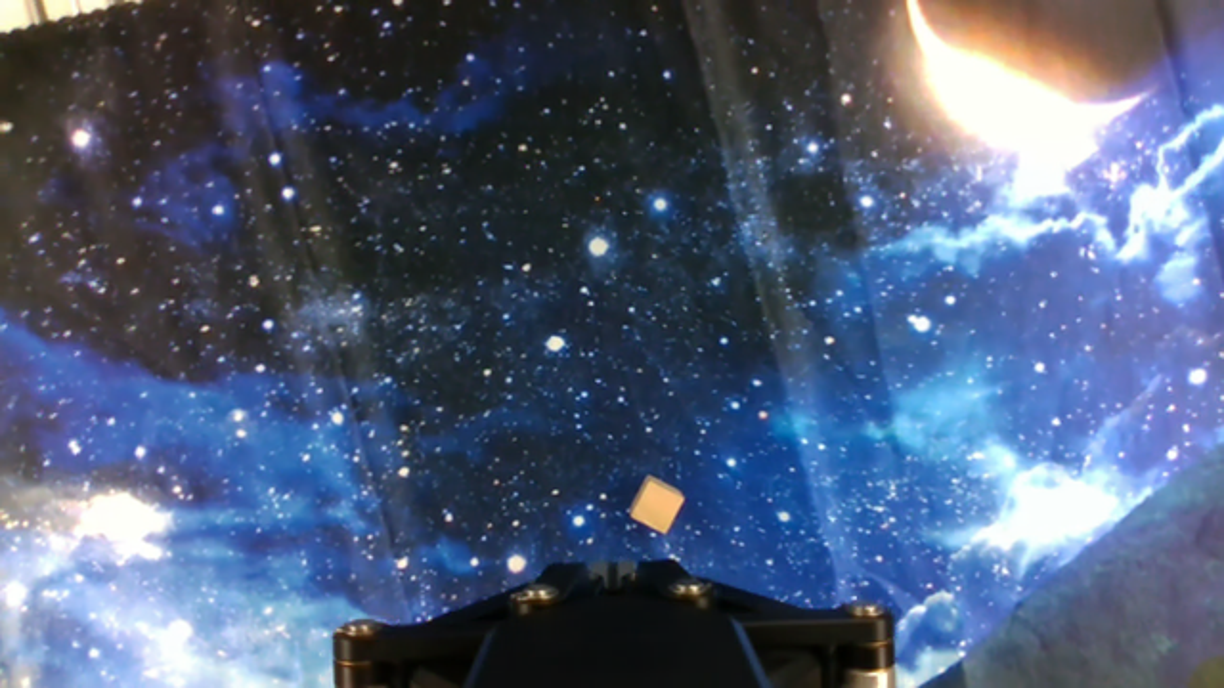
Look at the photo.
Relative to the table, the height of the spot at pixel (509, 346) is 0.000m.
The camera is 0.432m above the table.
